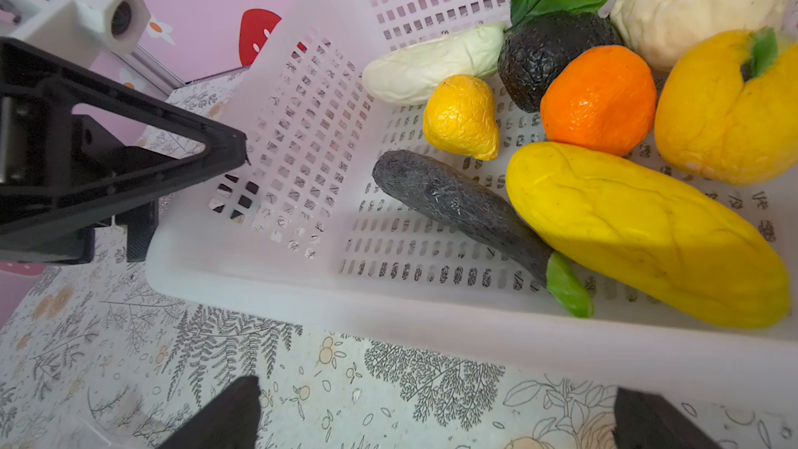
Which side of the yellow fruit at pixel column 623, row 219 do I put my fingers on to slide it closer to the gripper, right or left, in the camera view? Answer in JSON. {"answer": "right"}
To group a napkin with the yellow fruit at pixel column 623, row 219, which side of the photo, left or right, should it be placed on? Answer in JSON. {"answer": "right"}
